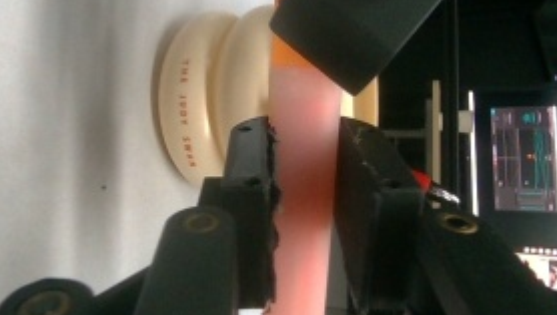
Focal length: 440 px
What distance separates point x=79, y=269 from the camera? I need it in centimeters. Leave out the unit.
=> 17.6
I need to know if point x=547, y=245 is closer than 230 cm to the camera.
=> Yes.
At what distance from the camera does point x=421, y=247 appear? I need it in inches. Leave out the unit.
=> 2.8
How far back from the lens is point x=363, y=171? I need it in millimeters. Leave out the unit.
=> 83
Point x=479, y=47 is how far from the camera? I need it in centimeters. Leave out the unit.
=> 160.7
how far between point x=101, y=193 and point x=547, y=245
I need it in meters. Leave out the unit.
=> 1.587
